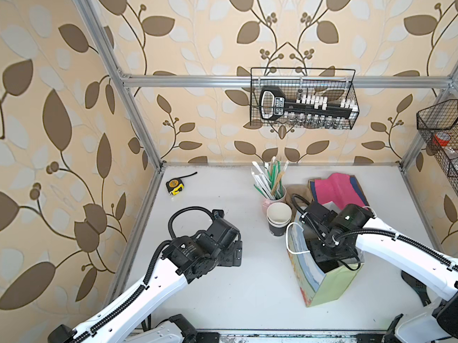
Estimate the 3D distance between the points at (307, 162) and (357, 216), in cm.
73.6
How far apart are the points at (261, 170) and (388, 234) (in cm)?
52.7
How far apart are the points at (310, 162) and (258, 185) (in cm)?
47.2
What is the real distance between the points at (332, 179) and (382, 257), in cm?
59.1
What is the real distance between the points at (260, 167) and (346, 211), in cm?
43.3
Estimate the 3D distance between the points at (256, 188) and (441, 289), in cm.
59.0
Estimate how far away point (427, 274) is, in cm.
45.0
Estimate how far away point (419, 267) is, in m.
0.450
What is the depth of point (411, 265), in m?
0.466
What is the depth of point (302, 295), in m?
0.842
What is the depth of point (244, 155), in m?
1.220
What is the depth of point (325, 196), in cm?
106.9
